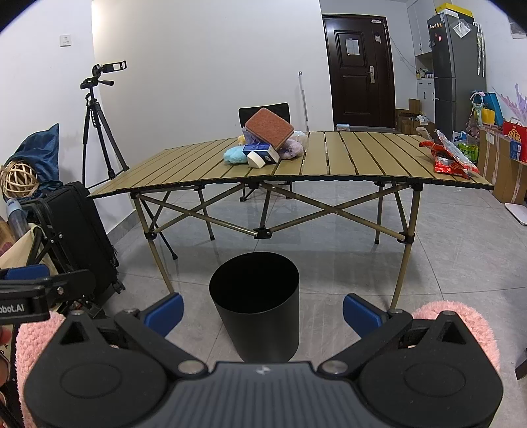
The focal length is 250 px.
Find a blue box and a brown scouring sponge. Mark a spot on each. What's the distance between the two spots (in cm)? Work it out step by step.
Blue box: pixel (266, 150), depth ≈ 53.8 cm
Brown scouring sponge: pixel (266, 125), depth ≈ 54.3 cm
Offset in the image plane ≈ 6.9 cm
Depth offset = 54.3 - 53.8 = 0.5 cm
Straight-line distance = sqrt(offset in the image plane^2 + depth offset^2) = sqrt(6.9^2 + 0.5^2) = 6.9 cm
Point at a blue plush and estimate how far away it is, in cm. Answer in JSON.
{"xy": [235, 155], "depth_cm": 60.8}
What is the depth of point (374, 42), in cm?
290.1
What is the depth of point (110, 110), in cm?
220.8
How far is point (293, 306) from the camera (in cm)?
53.9
